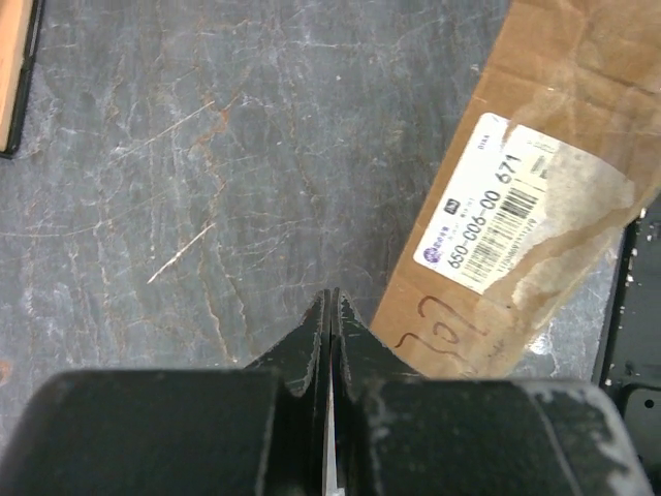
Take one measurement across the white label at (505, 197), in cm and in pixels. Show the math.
Real span: about 7.2 cm
Edges: (463, 284), (538, 132)
Span in the image = sqrt((538 - 463)^2 + (284 - 132)^2) = 169 px
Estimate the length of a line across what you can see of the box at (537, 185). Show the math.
Real span: about 6.8 cm
Edges: (449, 147), (625, 224)
Span in the image = sqrt((625 - 449)^2 + (224 - 147)^2) = 192 px
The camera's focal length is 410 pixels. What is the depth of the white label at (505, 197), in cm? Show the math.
Distance from the camera = focal length * real span / span in the image = 410 * 7.2 / 169 = 17.5 cm
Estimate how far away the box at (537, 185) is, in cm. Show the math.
Distance from the camera = focal length * real span / span in the image = 410 * 6.8 / 192 = 14.5 cm
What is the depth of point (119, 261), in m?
0.302
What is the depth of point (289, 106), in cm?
29.1
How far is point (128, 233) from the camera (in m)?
0.301
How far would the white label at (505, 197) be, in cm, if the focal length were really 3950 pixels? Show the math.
Distance from the camera = focal length * real span / span in the image = 3950 * 7.2 / 169 = 168.3 cm
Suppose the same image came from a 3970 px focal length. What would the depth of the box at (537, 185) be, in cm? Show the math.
Distance from the camera = focal length * real span / span in the image = 3970 * 6.8 / 192 = 140.6 cm
